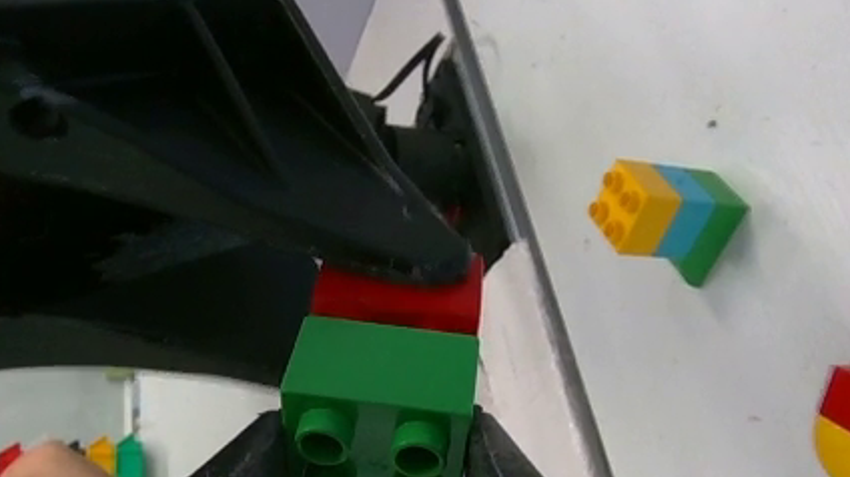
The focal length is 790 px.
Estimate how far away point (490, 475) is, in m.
0.107
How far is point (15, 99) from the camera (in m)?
0.129
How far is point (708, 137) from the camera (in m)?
0.382
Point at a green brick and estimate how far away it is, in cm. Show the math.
Position in the image: (383, 383)
Edges: (283, 414), (466, 437)
Size in the image = √((466 − 283)² + (437 − 414)²) = 184 px
Real size ≈ 3.0 cm
Depth = focal length × real size / size in the image = 790 × 3.0 / 184 = 12.9 cm
